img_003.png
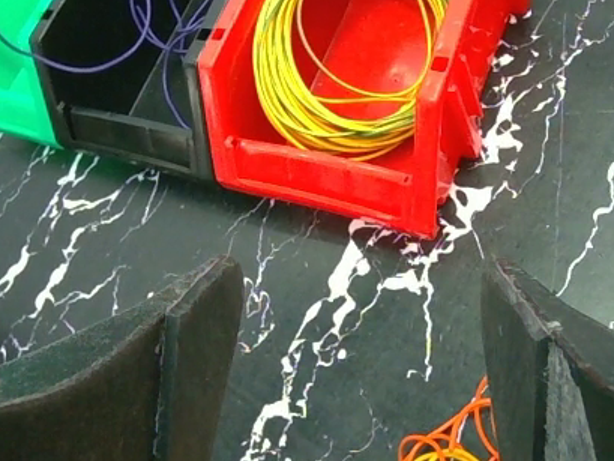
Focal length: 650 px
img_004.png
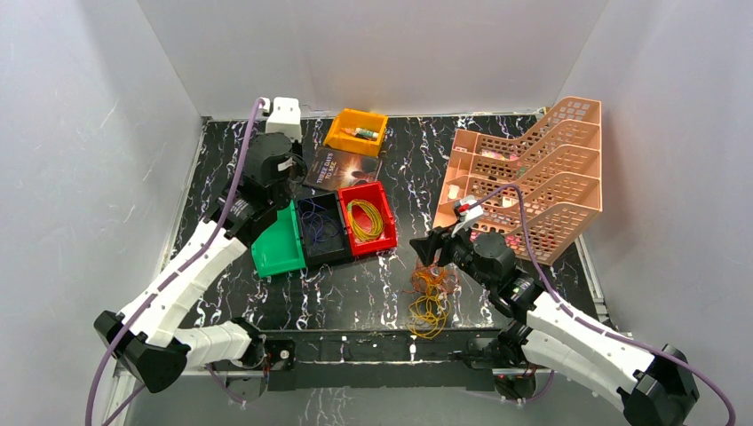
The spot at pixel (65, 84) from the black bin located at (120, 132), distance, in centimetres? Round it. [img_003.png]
5 cm

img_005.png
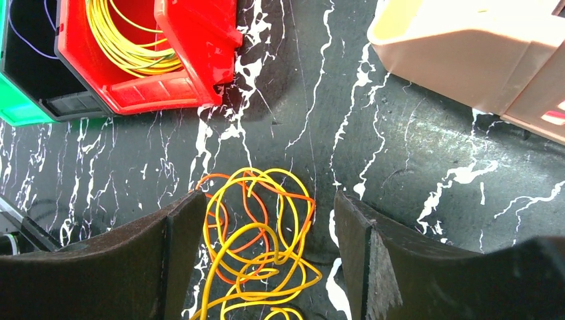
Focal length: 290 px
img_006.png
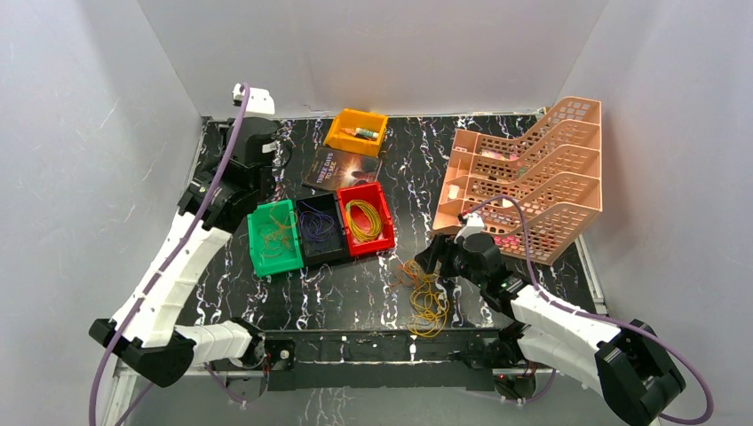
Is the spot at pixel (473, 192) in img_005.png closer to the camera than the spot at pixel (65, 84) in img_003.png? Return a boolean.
true

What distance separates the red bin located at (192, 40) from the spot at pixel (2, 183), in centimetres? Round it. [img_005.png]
51 cm

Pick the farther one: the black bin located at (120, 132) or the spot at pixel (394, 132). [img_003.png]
the black bin located at (120, 132)

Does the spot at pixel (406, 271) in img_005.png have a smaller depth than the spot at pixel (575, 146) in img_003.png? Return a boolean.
true

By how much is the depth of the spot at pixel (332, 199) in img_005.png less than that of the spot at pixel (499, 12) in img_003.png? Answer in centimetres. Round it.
13 cm

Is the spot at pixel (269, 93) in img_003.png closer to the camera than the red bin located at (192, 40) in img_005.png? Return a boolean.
false

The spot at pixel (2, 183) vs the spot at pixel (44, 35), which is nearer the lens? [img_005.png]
the spot at pixel (44, 35)

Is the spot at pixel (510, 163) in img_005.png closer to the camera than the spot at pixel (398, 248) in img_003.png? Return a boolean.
true

